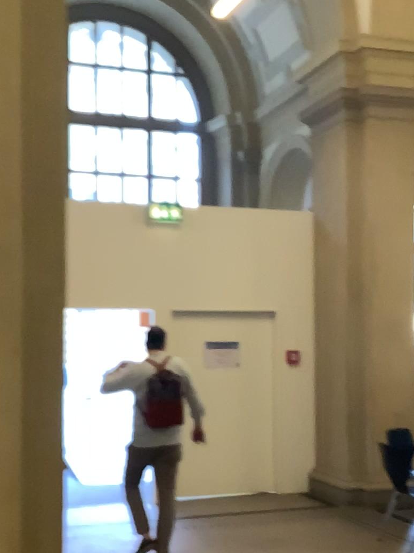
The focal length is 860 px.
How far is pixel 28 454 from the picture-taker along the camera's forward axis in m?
3.36

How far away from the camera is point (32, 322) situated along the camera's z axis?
345cm

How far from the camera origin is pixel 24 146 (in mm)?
3417

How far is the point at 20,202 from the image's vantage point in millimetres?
3394

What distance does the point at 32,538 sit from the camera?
10.9 feet
